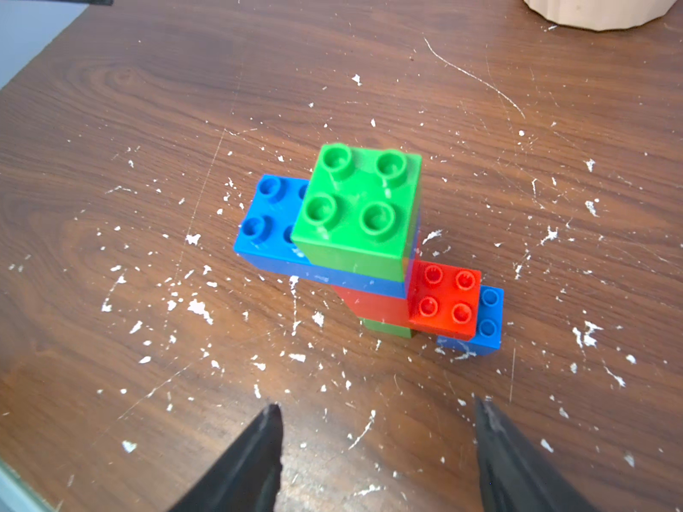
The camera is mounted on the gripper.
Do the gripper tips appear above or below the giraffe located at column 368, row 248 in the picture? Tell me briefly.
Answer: In the picture, the gripper tips are below the giraffe located at column 368, row 248.
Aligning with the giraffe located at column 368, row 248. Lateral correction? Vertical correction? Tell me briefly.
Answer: Jog 0.0 inches to the left and 2.2 inches up.
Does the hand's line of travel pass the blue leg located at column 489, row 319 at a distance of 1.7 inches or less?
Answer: No.
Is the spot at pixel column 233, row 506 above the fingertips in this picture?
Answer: No.
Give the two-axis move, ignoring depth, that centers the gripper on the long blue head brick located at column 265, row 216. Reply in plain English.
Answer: Needs 1.5 inches to the left and 2.1 inches up to point at the long blue head brick located at column 265, row 216.
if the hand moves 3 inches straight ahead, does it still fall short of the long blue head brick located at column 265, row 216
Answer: No.
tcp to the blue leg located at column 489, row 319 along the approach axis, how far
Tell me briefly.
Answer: About 2.4 inches.
